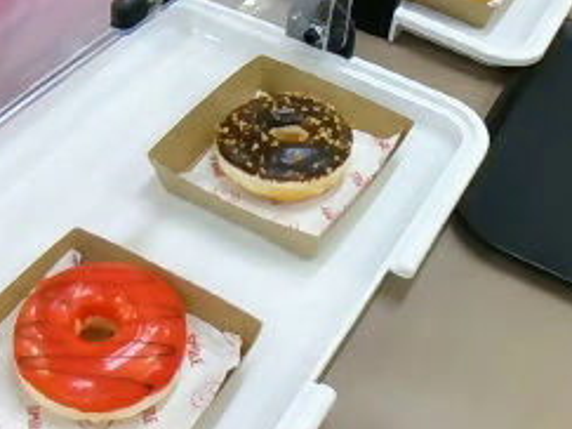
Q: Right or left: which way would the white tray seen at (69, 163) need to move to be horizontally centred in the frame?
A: right
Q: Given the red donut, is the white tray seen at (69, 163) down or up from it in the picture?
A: up
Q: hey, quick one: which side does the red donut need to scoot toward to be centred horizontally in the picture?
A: right
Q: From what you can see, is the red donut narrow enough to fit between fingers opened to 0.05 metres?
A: No.
